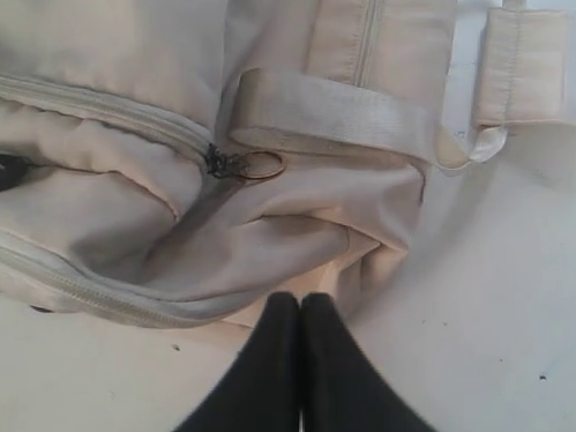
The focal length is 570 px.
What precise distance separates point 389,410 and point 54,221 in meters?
0.178

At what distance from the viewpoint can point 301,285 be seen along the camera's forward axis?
12.09 inches

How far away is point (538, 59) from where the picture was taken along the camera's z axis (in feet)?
1.241

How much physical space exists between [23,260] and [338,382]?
169 mm

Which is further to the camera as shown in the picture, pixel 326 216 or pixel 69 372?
pixel 69 372

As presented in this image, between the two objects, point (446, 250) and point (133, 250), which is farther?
point (446, 250)

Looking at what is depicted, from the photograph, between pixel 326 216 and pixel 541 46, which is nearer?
pixel 326 216

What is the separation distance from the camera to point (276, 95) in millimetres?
245

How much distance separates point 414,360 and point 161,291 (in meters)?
0.163

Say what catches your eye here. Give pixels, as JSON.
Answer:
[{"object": "metal ring", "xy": [248, 163]}]

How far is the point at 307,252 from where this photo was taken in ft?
0.860

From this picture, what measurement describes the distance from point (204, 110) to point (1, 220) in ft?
0.293

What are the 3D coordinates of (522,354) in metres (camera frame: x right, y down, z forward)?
(0.134, 0.079, 0.332)

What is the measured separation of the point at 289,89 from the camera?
247 millimetres

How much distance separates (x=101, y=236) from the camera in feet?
0.731

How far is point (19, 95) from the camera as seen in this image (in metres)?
0.246

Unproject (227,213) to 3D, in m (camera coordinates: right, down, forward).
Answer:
(-0.027, -0.001, 0.258)

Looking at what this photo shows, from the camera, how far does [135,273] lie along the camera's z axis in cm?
24.2
